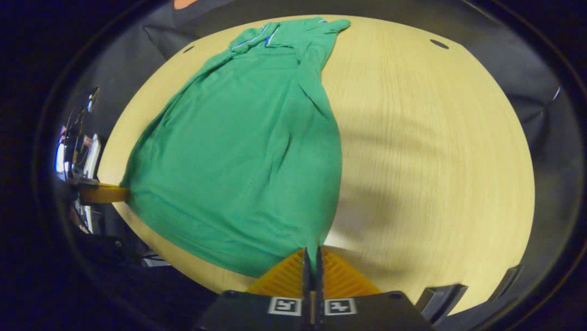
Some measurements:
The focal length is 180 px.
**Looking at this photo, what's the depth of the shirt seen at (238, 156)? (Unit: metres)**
0.180 metres

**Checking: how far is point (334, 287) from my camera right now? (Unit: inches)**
3.1 inches

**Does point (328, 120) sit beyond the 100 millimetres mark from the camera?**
Yes

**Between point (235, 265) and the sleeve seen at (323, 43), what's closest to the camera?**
Point (235, 265)

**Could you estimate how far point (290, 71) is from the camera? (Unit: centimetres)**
21.6 centimetres

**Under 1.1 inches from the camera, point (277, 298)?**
No

